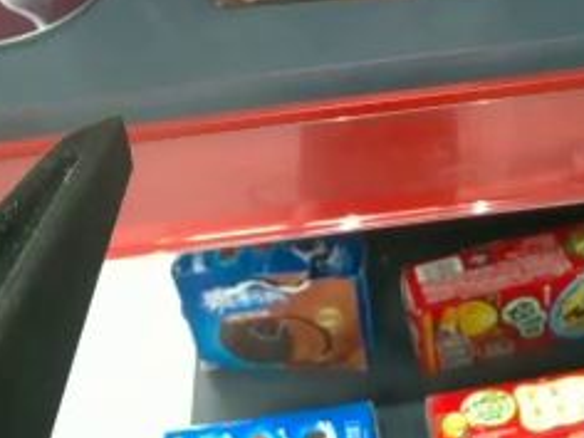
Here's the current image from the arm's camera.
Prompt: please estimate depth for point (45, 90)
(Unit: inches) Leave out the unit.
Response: 9.4

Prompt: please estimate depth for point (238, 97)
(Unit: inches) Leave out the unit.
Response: 9.1

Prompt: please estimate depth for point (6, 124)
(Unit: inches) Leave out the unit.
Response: 9.4

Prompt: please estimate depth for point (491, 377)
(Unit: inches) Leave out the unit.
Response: 21.6

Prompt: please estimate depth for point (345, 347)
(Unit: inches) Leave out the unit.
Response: 22.1

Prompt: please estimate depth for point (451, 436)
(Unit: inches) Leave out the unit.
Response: 18.1

